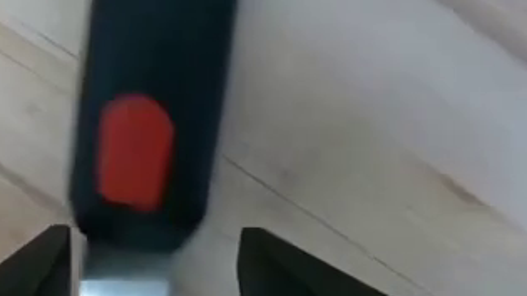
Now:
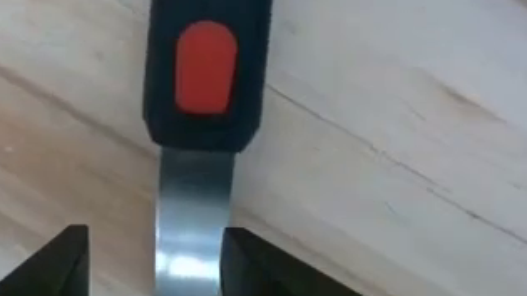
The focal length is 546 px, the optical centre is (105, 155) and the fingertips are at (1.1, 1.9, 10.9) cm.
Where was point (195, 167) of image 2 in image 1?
[125, 259]
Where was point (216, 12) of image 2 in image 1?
[145, 86]
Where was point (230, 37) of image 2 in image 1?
[164, 117]
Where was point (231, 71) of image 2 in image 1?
[165, 156]
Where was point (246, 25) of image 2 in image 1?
[187, 103]
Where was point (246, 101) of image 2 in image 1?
[186, 190]
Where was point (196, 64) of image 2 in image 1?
[123, 146]
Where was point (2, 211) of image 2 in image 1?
out of view
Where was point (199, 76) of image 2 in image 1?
[127, 160]
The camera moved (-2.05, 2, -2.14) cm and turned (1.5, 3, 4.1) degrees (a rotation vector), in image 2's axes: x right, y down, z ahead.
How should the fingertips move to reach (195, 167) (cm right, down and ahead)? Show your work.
Same point in image 1: (125, 259)
Lens distortion: small
Corrected for the turn = (125, 259) rotated by (-1.5, -3, -4.1) degrees = (104, 273)
Shift in y = 273 - 167 = 106 px
Pixels from centre = 273 - 155 = 118 px
Depth = (focal length · move down - pixels from centre · move ahead) / shift = (546 · 2 - 118 · (-2.14)) / 106 = (1092 - (-252.52)) / 106 = 1344.52 / 106 = 12.7 cm
Right of the camera = (x - centre x) · depth / focal length = (195 - 105) · 12.7 / 546 = 2.1 cm
Down from the camera = (y - centre y) · depth / focal length = (167 - 155) · 12.7 / 546 = 0.3 cm
Offset = (right, down, depth) - fingertips = (2.1, 0.3, 12.7) - (1.1, 1.9, 10.9) = (1.0, -1.6, 1.8) cm
Would the fingertips close on that exact spot? no
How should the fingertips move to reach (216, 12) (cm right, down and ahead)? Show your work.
Same point in image 1: (145, 86)
Lens distortion: small
Corrected for the turn = (145, 86) rotated by (-1.5, -3, -4.1) degrees = (112, 99)
Shift in x = 112 - 216 = -104 px
Pixels from centre = 112 - 105 = 7 px
Depth = (focal length · move right - pixels from centre · move ahead) / shift = (546 · (-2.05) - 7 · (-2.14)) / (-104) = (-1119.3 - (-14.98)) / (-104) = -1104.32 / (-104) = 10.6 cm
Right of the camera = (x - centre x) · depth / focal length = (216 - 105) · 10.6 / 546 = 2.2 cm
Down from the camera = (y - centre y) · depth / focal length = (12 - 155) · 10.6 / 546 = -2.8 cm
Offset = (right, down, depth) - fingertips = (2.2, -2.8, 10.6) - (1.1, 1.9, 10.9) = (1.1, -4.7, -0.3) cm
Would the fingertips close on that exact spot? no
